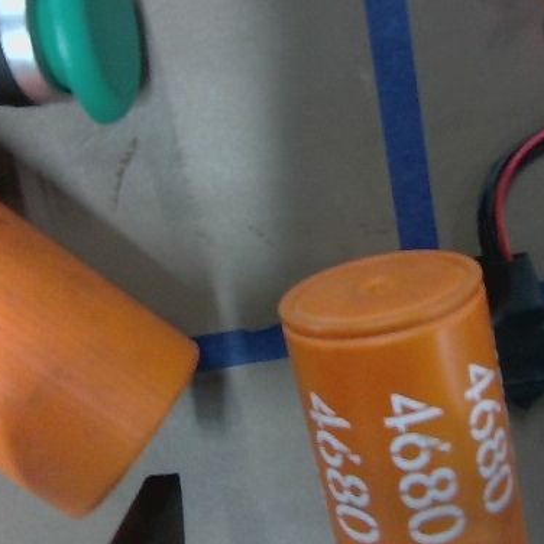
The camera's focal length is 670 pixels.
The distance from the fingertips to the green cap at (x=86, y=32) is 12cm.
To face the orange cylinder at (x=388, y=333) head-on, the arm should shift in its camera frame up.
